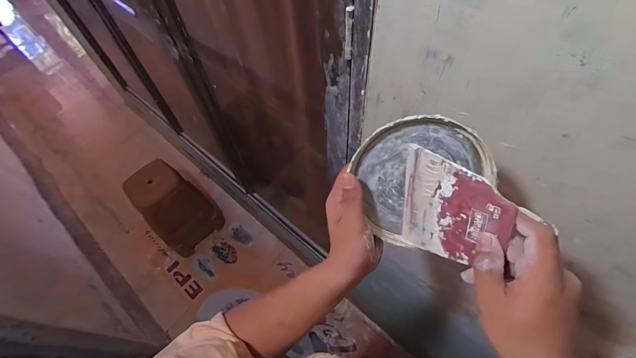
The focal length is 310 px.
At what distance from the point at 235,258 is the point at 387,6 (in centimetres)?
183.2

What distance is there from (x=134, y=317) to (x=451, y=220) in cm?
214.8

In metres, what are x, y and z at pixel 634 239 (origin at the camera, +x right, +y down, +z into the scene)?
(0.380, 0.073, 0.379)

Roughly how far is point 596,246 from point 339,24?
1.561 ft

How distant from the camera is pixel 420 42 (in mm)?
398

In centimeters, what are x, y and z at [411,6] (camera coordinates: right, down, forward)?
(11.1, -20.6, 37.1)

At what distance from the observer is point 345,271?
0.348m

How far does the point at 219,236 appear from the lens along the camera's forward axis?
6.502 ft

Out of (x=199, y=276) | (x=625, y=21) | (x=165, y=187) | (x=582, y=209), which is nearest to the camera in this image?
(x=625, y=21)

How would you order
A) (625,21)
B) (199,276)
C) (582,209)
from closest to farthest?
1. (625,21)
2. (582,209)
3. (199,276)

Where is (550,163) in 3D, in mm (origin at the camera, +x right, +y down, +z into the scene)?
(286, -20, 386)

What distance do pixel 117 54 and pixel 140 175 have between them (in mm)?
1238

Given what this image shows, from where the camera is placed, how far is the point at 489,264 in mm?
268

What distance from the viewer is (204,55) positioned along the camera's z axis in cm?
104.0

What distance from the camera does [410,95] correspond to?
1.540 feet

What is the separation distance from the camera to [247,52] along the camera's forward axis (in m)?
1.323

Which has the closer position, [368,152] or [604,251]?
[368,152]

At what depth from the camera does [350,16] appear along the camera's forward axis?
1.462ft

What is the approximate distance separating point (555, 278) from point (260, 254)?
1908 mm

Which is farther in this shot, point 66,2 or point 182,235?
point 66,2

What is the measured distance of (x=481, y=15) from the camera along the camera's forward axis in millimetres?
329

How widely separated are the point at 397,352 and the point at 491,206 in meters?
1.743

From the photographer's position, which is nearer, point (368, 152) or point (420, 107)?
point (368, 152)
